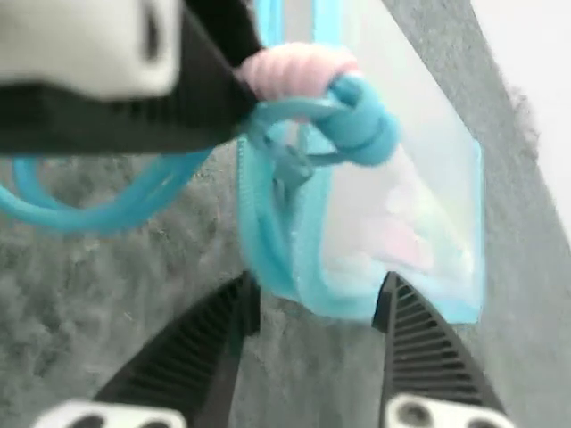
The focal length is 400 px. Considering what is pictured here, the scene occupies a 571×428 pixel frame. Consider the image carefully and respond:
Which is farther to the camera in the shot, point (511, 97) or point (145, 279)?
point (511, 97)

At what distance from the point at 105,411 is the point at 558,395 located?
0.350 m

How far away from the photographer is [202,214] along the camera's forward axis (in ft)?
0.599

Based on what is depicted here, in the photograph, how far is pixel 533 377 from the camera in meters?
0.295

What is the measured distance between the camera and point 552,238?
366 millimetres

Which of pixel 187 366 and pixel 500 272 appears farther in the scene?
pixel 500 272

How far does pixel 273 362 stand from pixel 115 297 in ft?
0.245

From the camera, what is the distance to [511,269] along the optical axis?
1.039 feet

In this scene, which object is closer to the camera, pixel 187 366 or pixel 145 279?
pixel 187 366

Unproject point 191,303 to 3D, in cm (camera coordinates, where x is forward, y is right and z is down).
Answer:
(17.1, -4.3, 3.8)

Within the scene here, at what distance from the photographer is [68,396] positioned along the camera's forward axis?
140 millimetres

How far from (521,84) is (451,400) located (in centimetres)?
38.9

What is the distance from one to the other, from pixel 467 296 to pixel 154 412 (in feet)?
0.810

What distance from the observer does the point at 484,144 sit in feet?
1.118

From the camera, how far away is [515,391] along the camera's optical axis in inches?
10.96

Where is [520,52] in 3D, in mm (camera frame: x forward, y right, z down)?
(374, 211, -151)

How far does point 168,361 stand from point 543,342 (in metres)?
0.325

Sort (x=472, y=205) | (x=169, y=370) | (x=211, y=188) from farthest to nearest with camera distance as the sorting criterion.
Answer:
(x=472, y=205), (x=211, y=188), (x=169, y=370)

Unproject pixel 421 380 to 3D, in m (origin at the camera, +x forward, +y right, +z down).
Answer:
(0.081, 0.026, 0.033)

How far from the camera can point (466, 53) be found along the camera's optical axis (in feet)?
1.180

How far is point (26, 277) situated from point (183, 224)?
60 mm

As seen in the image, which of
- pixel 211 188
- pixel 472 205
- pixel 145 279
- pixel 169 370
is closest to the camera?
pixel 169 370

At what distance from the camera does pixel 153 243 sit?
168mm
